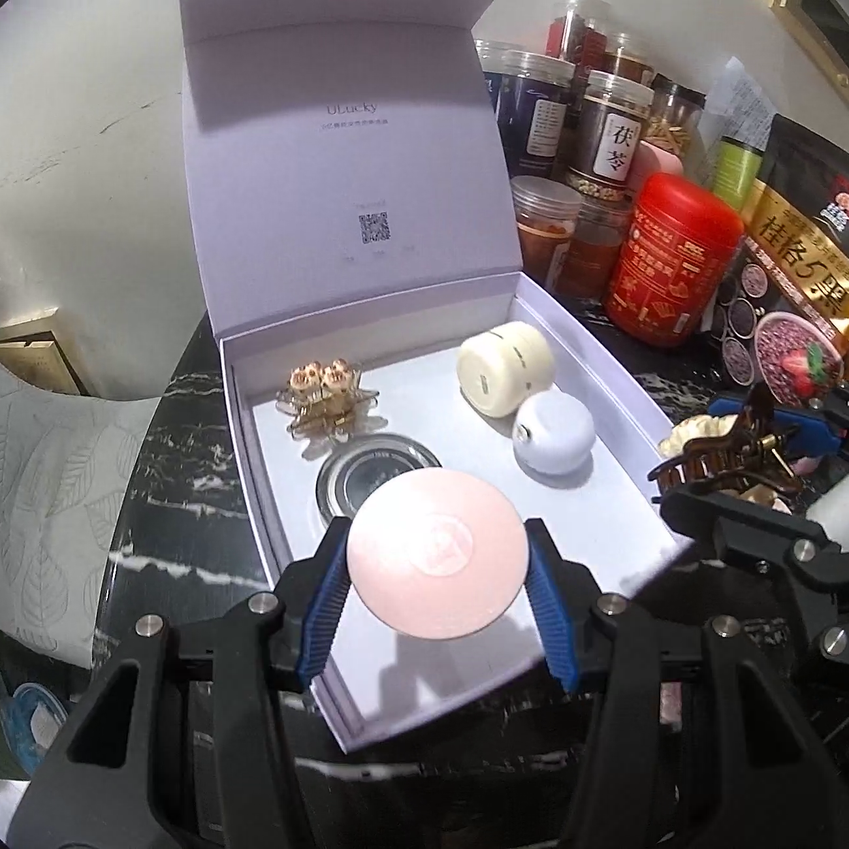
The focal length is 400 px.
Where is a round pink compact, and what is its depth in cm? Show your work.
Location: (437, 567)
Opposite edges: (348, 538), (526, 570)
Apparent size = √((526 − 348)² + (570 − 538)²) = 181 px
Physical size ≈ 4.8 cm
Depth = focal length × physical size / apparent size = 400 × 4.8 / 181 = 10.6 cm
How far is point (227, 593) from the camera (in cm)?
17.8
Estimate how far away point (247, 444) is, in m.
0.203
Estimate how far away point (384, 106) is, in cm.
20.9
